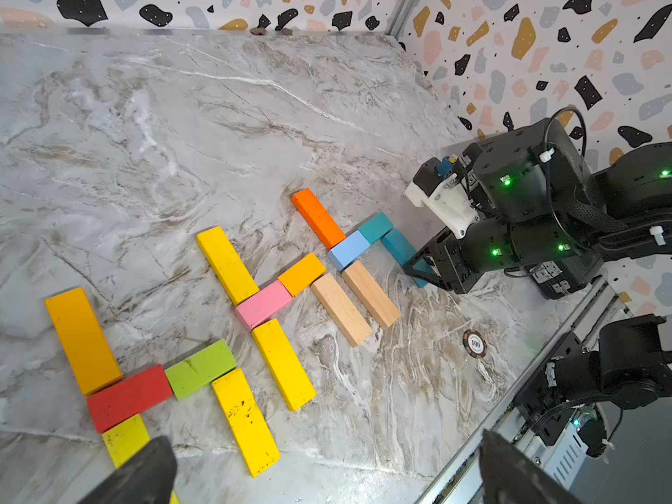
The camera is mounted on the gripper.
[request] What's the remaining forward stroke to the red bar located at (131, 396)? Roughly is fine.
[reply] 0.13 m
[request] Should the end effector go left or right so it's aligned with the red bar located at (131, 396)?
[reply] left
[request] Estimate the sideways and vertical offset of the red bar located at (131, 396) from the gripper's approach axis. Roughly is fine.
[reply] left by 0.17 m and down by 0.12 m
